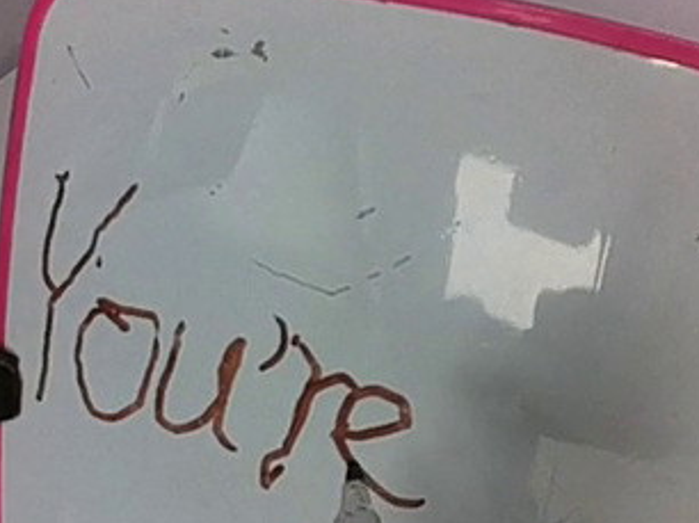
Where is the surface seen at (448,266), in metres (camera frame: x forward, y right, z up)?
(0.181, 0.023, -0.001)

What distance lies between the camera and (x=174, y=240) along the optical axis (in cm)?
20.8

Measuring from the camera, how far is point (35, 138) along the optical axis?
0.727 feet

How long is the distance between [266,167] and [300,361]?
5.0cm

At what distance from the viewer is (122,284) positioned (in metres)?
0.216

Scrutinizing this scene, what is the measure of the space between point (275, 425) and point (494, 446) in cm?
5.8

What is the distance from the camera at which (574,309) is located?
0.565 feet

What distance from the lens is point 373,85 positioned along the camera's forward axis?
0.183 meters

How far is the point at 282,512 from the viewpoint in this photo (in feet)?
0.673

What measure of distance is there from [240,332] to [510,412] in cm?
7.2

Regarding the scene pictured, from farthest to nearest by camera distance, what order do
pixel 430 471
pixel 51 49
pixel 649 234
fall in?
pixel 51 49, pixel 430 471, pixel 649 234

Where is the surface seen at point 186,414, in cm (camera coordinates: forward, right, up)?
(21.2, -4.6, -4.2)

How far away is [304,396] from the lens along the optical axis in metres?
0.199

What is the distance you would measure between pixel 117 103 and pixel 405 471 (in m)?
0.126

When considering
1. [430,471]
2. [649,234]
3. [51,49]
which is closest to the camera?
[649,234]

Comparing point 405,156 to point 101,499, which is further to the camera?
point 101,499

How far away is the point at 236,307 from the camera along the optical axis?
0.666 ft

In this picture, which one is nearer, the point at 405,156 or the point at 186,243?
the point at 405,156

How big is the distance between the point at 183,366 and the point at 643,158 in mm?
130

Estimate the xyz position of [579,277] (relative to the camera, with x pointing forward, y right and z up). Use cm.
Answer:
(17.1, 5.1, -0.3)

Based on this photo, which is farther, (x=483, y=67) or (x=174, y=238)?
(x=174, y=238)

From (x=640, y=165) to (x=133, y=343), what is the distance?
0.467 ft

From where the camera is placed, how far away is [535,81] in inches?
6.69
